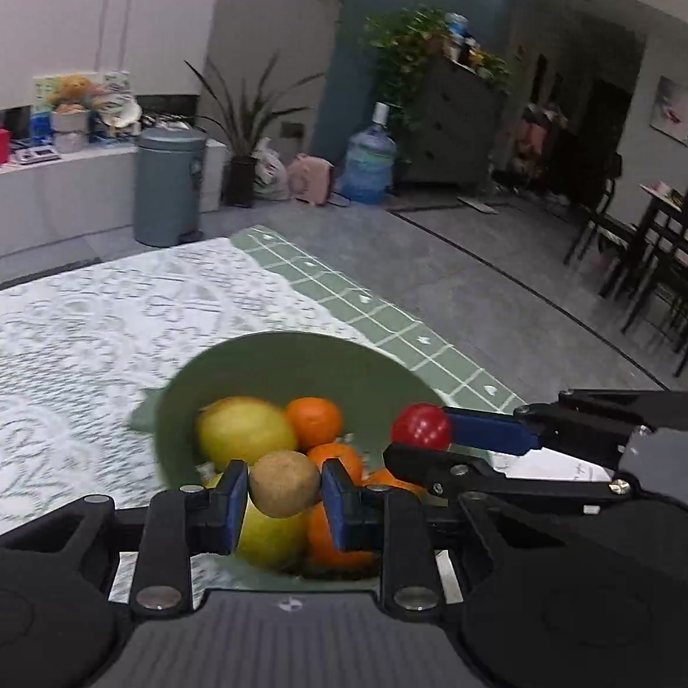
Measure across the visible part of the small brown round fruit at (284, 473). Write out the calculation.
Physical size ≈ 2.2 cm
Edges: (284, 450), (284, 517)
Size in pixels = 517 − 450 = 67 px
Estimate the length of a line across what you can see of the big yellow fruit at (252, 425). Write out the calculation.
Physical size ≈ 5.9 cm
Edges: (199, 445), (283, 415)
Size in pixels = √((283 − 199)² + (445 − 415)²) = 89 px
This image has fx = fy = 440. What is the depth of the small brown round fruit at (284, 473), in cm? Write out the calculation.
Distance from the camera = focal length × physical size ÷ size in pixels = 440 × 2.2 ÷ 67 = 14.4 cm
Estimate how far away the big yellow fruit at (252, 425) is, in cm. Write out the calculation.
Distance from the camera = focal length × physical size ÷ size in pixels = 440 × 5.9 ÷ 89 = 29.2 cm
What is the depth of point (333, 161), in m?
2.445
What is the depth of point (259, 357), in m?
0.319
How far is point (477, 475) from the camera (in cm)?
14.6
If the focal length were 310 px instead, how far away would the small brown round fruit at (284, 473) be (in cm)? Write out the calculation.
Distance from the camera = focal length × physical size ÷ size in pixels = 310 × 2.2 ÷ 67 = 10.2 cm
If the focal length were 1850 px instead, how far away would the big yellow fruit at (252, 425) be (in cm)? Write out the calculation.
Distance from the camera = focal length × physical size ÷ size in pixels = 1850 × 5.9 ÷ 89 = 122.6 cm
